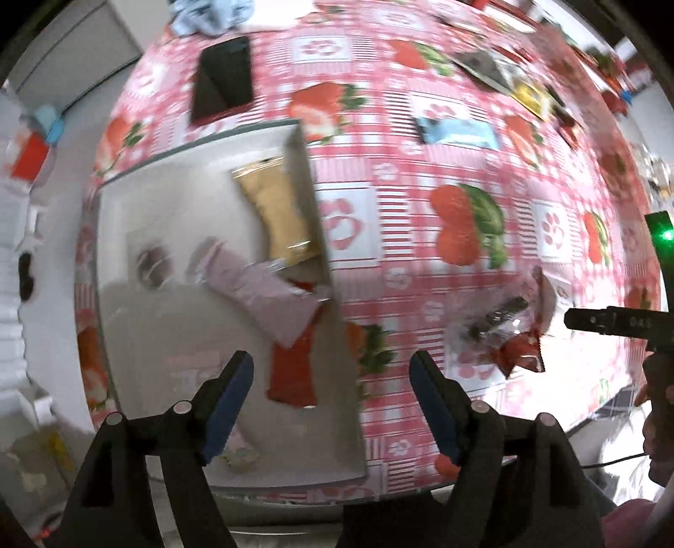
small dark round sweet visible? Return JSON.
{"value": true}
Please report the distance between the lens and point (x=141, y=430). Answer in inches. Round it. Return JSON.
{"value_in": 2}
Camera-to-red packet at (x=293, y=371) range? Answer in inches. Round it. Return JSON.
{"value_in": 7}
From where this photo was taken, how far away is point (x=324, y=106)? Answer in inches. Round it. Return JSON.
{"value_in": 8}
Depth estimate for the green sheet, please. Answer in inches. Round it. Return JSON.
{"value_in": null}
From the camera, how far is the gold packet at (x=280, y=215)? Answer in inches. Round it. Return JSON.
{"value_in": 7}
